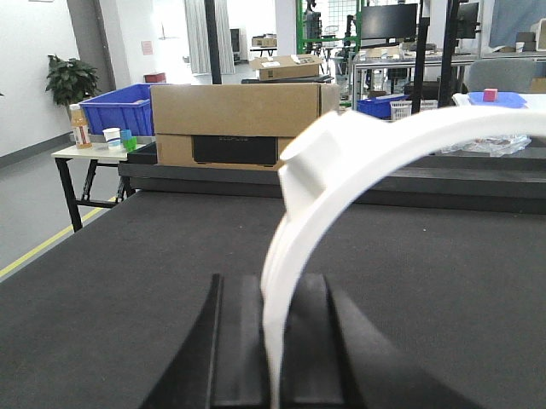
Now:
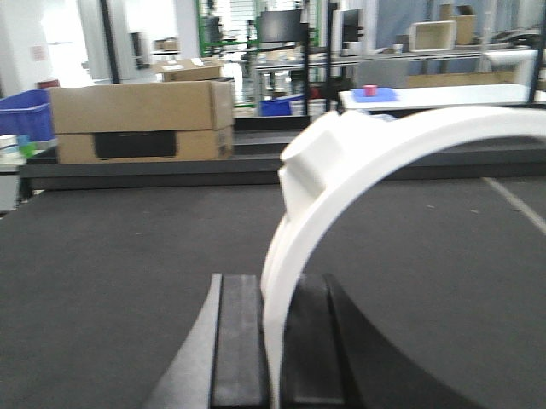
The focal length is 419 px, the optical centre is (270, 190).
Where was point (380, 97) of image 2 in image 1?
[501, 103]
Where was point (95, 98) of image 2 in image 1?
[197, 99]
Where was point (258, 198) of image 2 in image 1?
[363, 219]
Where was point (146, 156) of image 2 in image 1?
[243, 162]
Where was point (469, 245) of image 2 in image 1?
out of view
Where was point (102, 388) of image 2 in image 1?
out of view
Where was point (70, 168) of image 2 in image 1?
[167, 170]
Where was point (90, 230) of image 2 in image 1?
[183, 240]
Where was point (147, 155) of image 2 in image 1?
[244, 161]
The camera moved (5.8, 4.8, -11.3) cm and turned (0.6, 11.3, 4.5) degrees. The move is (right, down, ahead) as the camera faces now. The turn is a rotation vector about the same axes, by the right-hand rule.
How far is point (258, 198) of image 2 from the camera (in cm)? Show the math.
In image 1: (363, 219)
Lens distortion: small
Without the rotation = (363, 219) rotated by (-0.6, -11.3, -4.5) degrees = (281, 219)
Parallax in x = 281 - 258 = 23 px
Pixels from centre = 281 - 270 = 11 px
Depth = (focal length * move right - pixels from centre * move ahead) / parallax = (419 * 5.8 - 11 * (-11.3)) / 23 = (2430.2 - (-124.3)) / 23 = 2554.5 / 23 = 111.1 cm
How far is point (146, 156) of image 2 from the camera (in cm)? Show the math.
In image 1: (243, 162)
Lens distortion: small
Without the rotation = (243, 162) rotated by (-0.6, -11.3, -4.5) degrees = (156, 171)
Parallax in y = 171 - 156 = 15 px
Pixels from centre = 171 - 190 = -19 px
Depth = (focal length * move down - pixels from centre * move ahead) / parallax = (419 * 4.8 - (-19) * (-11.3)) / 15 = (2011.2 - 214.7) / 15 = 1796.5 / 15 = 119.8 cm
